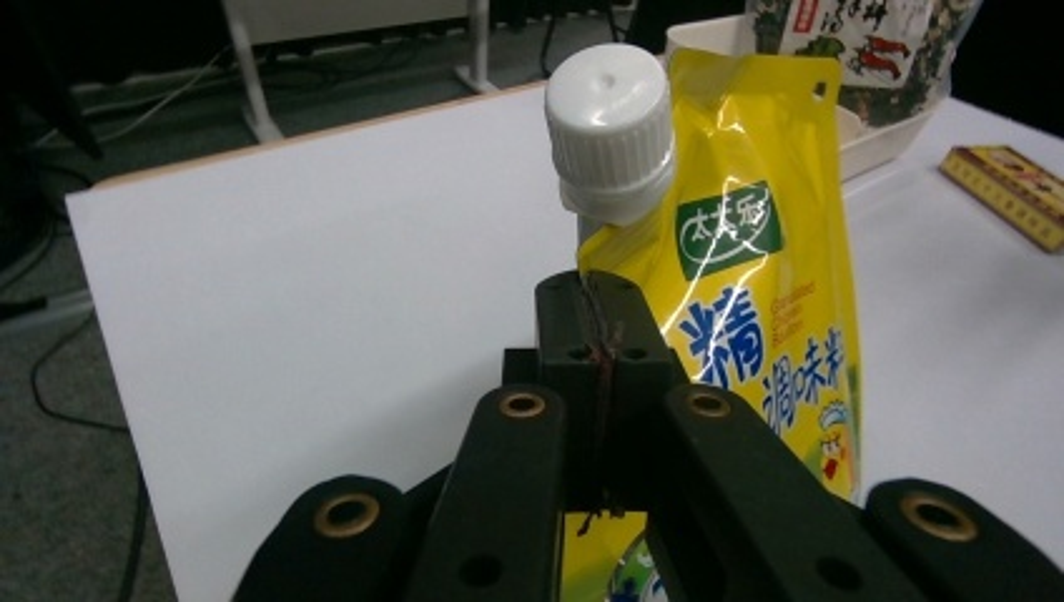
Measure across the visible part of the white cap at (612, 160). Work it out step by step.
True span ≈ 3.3 cm
Edge pixels: (602, 46), (619, 224)
Span in pixels = √((619 - 602)² + (224 - 46)²) = 179 px
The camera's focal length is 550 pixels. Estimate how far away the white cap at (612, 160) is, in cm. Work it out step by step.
Depth = focal length × true span / span in pixels = 550 × 3.3 / 179 = 10.1 cm
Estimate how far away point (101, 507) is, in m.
0.808
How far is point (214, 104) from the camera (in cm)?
175.4
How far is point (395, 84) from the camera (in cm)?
196.7
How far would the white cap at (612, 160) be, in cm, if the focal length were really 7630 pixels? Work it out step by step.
Depth = focal length × true span / span in pixels = 7630 × 3.3 / 179 = 140.7 cm
